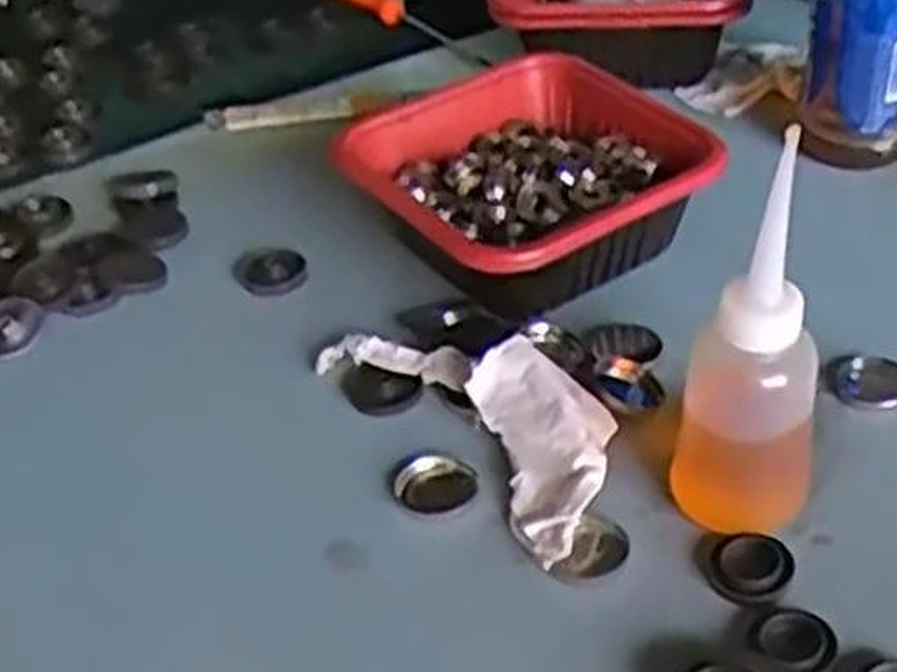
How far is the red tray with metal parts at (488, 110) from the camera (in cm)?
59.9
